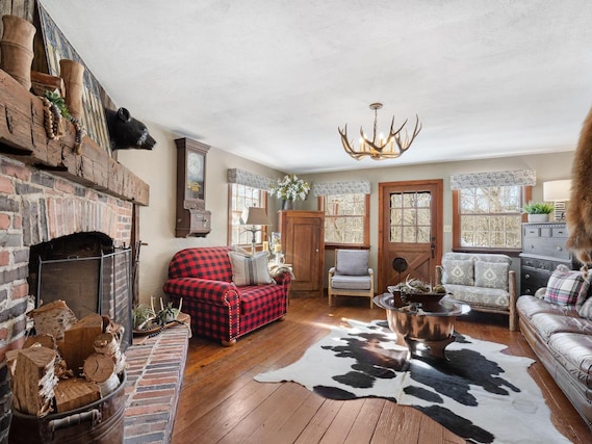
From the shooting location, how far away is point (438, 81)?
2323 mm

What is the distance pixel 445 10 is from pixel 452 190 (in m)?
3.84

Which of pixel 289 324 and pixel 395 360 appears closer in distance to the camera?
pixel 395 360

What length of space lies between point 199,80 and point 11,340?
2029 mm

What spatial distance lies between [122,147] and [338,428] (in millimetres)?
2522

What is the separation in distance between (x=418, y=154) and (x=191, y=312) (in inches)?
146

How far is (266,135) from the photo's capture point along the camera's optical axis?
3781mm

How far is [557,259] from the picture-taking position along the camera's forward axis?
3.44 metres

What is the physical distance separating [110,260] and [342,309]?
3338 mm

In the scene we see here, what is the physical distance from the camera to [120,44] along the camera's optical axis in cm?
194

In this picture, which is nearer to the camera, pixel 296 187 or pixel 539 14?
pixel 539 14

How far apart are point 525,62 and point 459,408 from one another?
7.70 feet

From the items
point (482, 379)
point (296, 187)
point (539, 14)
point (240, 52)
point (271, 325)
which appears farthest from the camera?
point (296, 187)

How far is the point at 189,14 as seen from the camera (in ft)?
5.42

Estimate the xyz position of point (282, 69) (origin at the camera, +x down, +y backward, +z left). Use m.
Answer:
(-1.09, -2.19, 0.09)

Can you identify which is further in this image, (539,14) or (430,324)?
(430,324)

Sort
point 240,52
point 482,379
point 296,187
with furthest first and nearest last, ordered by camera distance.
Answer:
point 296,187 > point 482,379 > point 240,52

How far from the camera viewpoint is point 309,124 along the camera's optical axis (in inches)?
131

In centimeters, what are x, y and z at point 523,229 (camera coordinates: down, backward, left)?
(10, -404, -304)

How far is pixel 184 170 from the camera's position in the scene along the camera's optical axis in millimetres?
3756

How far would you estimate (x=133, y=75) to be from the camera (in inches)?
91.8

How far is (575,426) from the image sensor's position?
181 cm

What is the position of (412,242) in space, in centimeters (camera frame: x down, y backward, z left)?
(36, -528, -202)
